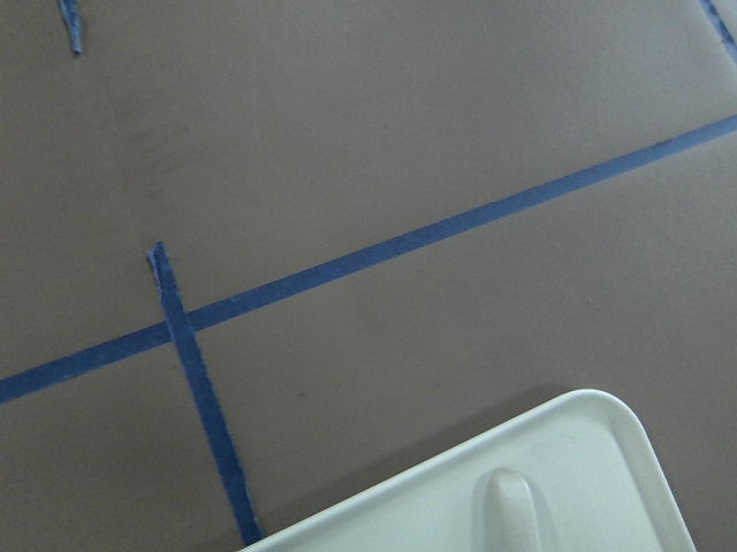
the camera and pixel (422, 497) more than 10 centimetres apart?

Yes

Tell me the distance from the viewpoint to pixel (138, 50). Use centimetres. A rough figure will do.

Approx. 27 centimetres

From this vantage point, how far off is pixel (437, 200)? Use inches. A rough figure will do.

Approx. 11 inches

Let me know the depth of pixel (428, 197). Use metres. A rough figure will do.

Approx. 0.29 metres

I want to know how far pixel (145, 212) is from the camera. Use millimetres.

Approx. 254 millimetres

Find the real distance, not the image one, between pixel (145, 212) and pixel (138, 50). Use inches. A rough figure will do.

Approx. 3 inches

